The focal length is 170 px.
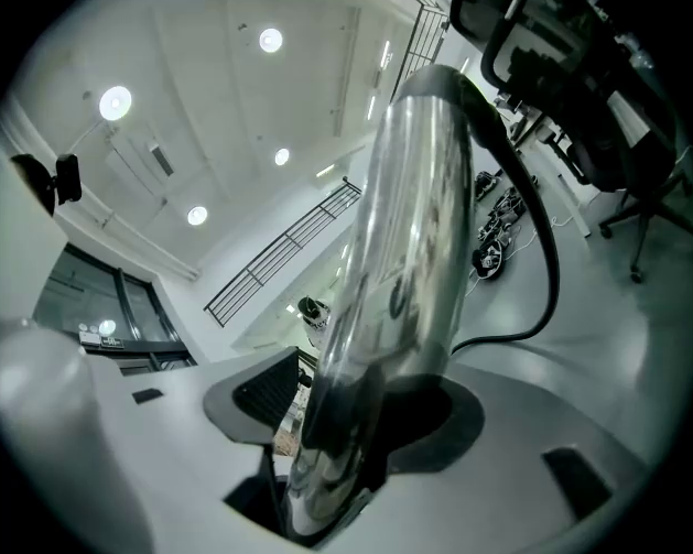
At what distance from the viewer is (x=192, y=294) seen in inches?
146.78

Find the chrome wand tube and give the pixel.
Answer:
(412, 238)

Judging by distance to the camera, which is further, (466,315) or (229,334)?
(229,334)

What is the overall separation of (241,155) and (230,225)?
2319mm

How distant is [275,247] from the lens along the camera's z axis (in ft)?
15.60

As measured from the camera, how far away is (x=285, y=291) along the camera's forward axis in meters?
4.48

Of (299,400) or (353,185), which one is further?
(353,185)

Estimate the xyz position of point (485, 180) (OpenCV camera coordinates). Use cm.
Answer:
(295.3, -200.2, 262.0)

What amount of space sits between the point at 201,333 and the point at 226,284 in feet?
5.51

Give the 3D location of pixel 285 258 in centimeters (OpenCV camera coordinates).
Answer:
(-178.3, -54.7, 470.2)

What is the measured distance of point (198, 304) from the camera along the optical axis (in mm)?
3736

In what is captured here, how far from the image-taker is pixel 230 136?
3252mm

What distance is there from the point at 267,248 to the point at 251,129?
381.3 centimetres

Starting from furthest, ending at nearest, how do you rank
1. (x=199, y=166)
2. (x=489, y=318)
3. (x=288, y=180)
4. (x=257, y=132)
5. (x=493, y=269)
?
(x=288, y=180), (x=257, y=132), (x=199, y=166), (x=493, y=269), (x=489, y=318)

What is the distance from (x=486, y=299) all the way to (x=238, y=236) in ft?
19.73

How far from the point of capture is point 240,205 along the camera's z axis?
15.832ft

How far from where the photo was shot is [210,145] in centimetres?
300.4

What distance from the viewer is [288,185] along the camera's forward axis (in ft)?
17.75
